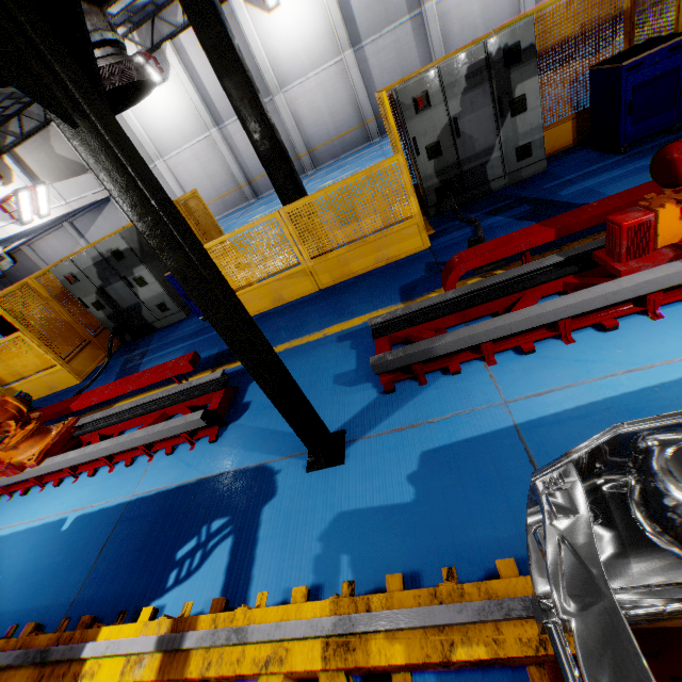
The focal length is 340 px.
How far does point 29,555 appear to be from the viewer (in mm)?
3756

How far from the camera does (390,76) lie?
17.2m

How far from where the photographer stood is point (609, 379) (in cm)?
255

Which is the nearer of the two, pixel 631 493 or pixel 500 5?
pixel 631 493

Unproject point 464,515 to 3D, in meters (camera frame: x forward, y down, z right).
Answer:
(2.24, 1.14, 0.81)

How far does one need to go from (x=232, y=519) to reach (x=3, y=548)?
336 cm

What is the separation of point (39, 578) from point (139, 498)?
1084mm

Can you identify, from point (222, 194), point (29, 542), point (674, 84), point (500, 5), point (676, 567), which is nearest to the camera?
point (676, 567)

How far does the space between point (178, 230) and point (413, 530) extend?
7.86 ft

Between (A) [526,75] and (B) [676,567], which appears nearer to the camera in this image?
(B) [676,567]

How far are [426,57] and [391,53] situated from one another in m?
1.73

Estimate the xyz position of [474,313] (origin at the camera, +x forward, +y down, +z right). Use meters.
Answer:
(3.59, -0.29, 1.41)

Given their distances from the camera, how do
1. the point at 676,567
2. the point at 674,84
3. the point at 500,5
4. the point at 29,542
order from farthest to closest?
the point at 500,5
the point at 674,84
the point at 29,542
the point at 676,567

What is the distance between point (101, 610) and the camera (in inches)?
111

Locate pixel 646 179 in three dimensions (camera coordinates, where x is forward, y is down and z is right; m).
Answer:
(4.46, -2.11, 3.99)

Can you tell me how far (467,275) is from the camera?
4465mm

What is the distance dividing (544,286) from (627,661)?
10.2 feet

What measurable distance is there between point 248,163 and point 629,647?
893 inches

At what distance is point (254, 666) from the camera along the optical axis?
188 centimetres

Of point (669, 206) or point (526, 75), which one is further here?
point (526, 75)

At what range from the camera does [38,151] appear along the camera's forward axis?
20.0 metres

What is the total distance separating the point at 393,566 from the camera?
7.15 ft

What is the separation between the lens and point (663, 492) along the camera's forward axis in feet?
3.49
